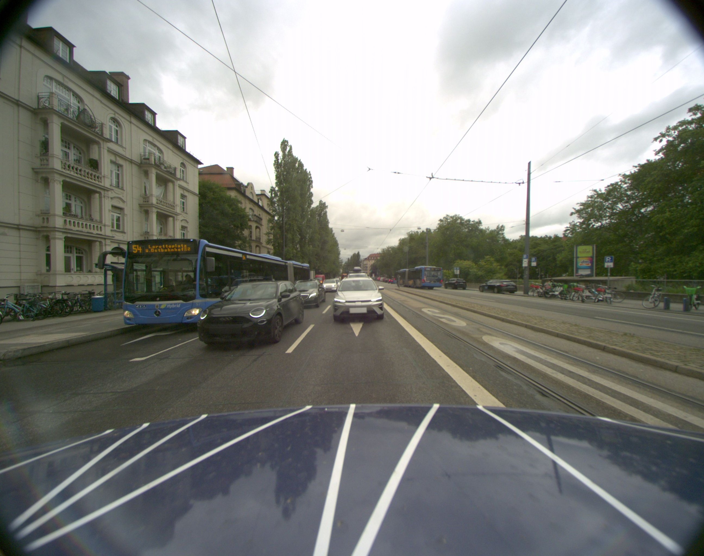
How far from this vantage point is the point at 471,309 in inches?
416

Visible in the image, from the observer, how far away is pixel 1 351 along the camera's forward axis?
593cm

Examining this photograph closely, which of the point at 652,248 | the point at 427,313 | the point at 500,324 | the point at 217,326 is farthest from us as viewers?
the point at 652,248

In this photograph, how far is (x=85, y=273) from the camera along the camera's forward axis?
61.7 feet

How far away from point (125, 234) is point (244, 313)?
81.3 ft

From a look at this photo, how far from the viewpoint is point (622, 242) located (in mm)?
40289

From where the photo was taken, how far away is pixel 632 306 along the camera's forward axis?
1415 centimetres

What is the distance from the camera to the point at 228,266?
9084mm

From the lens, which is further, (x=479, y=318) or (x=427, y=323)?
(x=479, y=318)

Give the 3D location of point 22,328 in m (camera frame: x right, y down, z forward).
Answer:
(-12.49, 1.81, 9.33)

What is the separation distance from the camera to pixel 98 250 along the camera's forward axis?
19589mm

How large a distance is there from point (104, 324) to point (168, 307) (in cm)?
479

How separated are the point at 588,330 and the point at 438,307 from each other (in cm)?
571

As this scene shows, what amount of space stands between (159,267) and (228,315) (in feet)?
14.0

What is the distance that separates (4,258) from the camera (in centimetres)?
1443

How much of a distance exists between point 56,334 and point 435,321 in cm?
1226

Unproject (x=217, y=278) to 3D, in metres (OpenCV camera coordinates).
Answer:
(-4.67, -0.07, 8.48)

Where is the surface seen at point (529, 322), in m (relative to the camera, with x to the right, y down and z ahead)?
(5.50, 1.30, 7.72)

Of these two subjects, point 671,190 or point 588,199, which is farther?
point 588,199

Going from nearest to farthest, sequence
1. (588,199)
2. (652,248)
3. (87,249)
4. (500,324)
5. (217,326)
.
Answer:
(217,326) → (500,324) → (87,249) → (652,248) → (588,199)

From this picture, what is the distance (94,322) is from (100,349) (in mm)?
5165

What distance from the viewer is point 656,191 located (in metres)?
31.8

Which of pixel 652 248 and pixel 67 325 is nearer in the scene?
pixel 67 325
